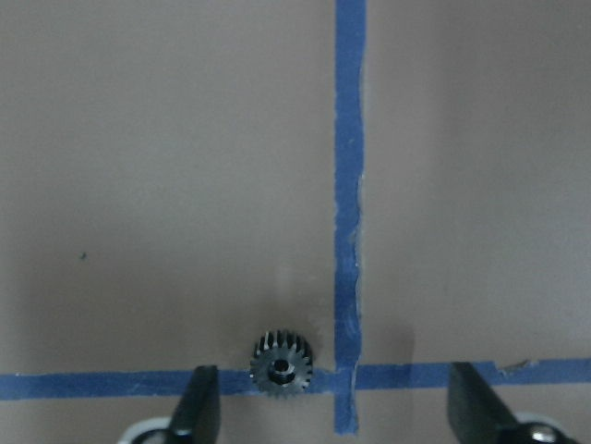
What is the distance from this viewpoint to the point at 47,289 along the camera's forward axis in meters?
0.152

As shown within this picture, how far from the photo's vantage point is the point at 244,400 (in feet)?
0.524

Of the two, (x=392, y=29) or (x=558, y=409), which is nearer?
(x=392, y=29)

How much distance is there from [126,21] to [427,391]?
0.166 meters

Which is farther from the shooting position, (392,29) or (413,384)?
(413,384)

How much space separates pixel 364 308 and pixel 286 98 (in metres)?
0.078

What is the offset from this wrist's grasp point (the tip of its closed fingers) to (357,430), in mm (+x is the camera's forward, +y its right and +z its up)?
(2, 10, -21)

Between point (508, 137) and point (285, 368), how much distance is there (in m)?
0.111

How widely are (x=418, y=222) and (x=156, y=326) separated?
101 mm

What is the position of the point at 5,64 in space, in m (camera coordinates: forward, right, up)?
(0.139, -0.096, 0.052)

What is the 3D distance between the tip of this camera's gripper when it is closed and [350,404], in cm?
1.3

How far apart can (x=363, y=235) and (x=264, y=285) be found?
0.129 ft

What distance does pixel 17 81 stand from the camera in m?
0.140

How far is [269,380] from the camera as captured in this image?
149 millimetres

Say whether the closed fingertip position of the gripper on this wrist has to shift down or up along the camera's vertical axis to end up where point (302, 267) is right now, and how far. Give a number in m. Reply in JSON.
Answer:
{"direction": "up", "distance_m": 0.042}

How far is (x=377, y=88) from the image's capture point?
0.143 metres

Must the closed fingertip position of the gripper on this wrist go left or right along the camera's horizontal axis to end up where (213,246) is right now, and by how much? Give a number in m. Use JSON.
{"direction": "left", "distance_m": 0.042}

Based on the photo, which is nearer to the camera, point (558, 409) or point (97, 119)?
point (97, 119)

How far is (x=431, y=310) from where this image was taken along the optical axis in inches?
6.12

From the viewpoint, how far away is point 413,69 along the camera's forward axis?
0.465 ft

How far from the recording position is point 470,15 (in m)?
0.139

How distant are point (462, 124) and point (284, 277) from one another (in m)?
0.080

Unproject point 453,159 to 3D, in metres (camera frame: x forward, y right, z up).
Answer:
(0.147, 0.053, 0.022)

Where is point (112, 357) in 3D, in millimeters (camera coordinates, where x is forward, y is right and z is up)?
(156, -68, -49)

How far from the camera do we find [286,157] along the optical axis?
0.478 ft
